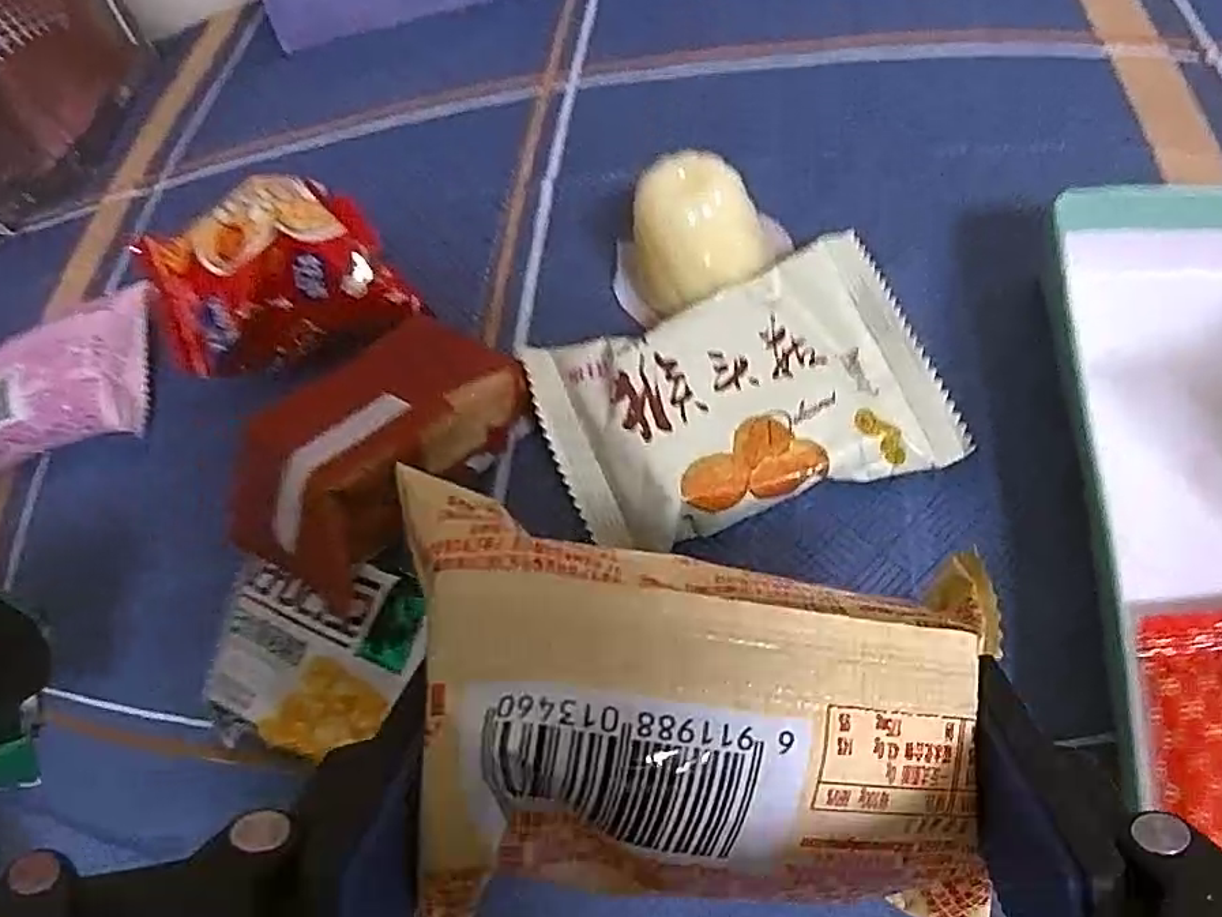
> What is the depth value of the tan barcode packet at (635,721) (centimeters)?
Somewhere near 8.7 cm.
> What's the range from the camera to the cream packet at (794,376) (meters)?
0.186 m or so.
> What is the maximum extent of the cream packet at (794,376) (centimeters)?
close to 8.7 cm
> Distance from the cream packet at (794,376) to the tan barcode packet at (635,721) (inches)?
About 4.4 in.
